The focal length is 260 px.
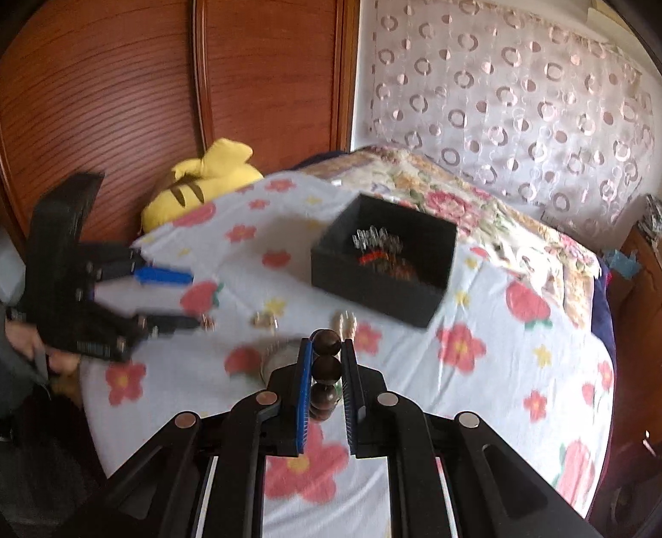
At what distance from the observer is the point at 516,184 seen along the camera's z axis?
59.80 inches

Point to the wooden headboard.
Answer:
(114, 100)

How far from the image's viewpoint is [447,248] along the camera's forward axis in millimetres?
275

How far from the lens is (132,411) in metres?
0.159

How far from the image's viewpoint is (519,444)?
0.149 m

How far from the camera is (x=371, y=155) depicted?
1.245 meters

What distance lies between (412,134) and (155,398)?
2.239 meters

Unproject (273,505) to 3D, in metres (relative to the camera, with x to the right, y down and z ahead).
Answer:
(-0.040, 0.164, 0.126)

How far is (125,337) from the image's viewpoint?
13.2 centimetres

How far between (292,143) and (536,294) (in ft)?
3.610

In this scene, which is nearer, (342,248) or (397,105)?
(342,248)

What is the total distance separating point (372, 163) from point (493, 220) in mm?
606

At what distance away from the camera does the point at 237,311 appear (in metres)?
0.252

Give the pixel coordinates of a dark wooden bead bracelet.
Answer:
[327,367]

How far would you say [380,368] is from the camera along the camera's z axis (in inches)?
8.44

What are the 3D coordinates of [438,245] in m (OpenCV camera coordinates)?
(0.129, -0.029, 0.299)

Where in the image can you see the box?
(388, 268)

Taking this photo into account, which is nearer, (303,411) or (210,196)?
(303,411)

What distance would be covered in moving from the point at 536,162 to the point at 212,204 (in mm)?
1996

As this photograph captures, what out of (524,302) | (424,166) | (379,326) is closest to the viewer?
(379,326)
